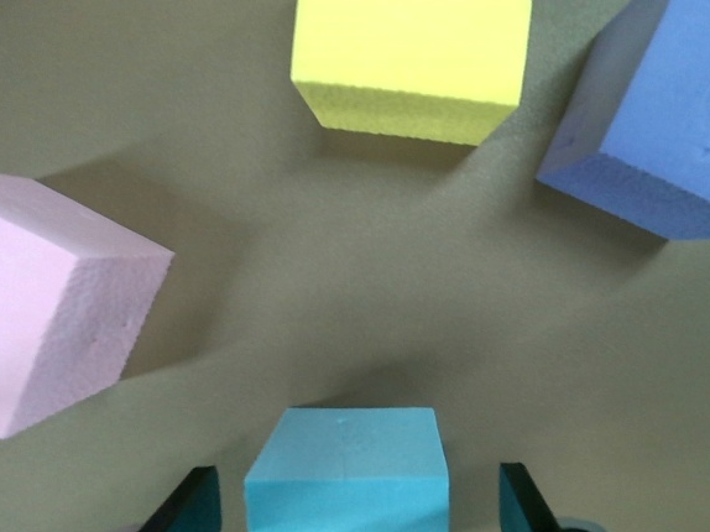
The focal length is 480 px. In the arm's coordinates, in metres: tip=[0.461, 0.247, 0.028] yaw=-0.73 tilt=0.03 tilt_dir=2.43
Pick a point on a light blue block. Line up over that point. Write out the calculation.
Light blue block: at (348, 496)
Going straight down, the gripper lands at: (359, 473)
Error right in the picture ≈ -0.001 m
Error up in the picture ≈ 0.006 m (measured in the arm's xy plane; from this camera angle, the point appears below the landing spot)
Picture right, in the arm's axes = (cos(yaw), sin(yaw)) = (cos(-0.73), sin(-0.73)) = (0.745, -0.667)
Picture up, in the arm's axes = (-sin(yaw), cos(yaw)) = (0.667, 0.745)
Move = error right × picture right + error up × picture up = -0.001 × (0.745, -0.667) + 0.006 × (0.667, 0.745) = (0.003, 0.005) m
Goal = tip + move = (0.461, 0.247) + (0.003, 0.005) = (0.464, 0.252) m
Distance to move = √(0.003² + 0.005²) = 0.006 m
Already lined up (within 0.02 m)? 0.006 < 0.02, so yes
